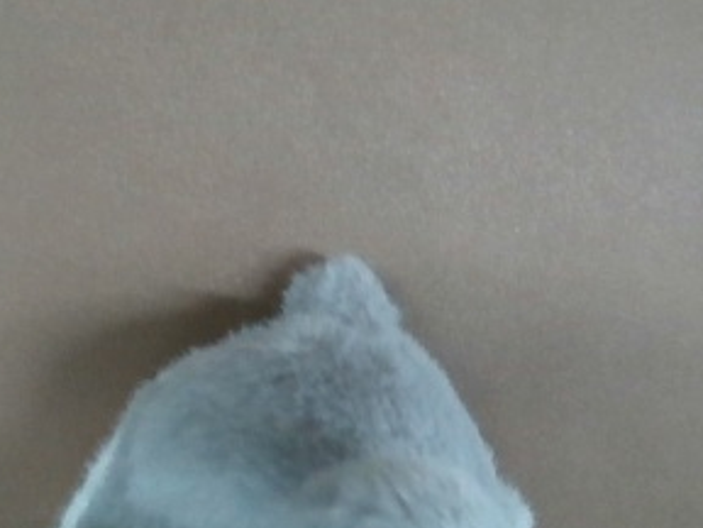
**Which sits further from the lens, point x=20, y=96 or point x=609, y=250?**
point x=609, y=250

**Work out how far point x=286, y=458 is from point x=20, y=96. (in metres)**
0.091

**Assess if point x=286, y=458 is at a larger distance from the camera than point x=101, y=69. (yes/no)**
no

**Can you tell if point x=42, y=84 is closer to the camera than point x=618, y=294? (yes/no)**
yes

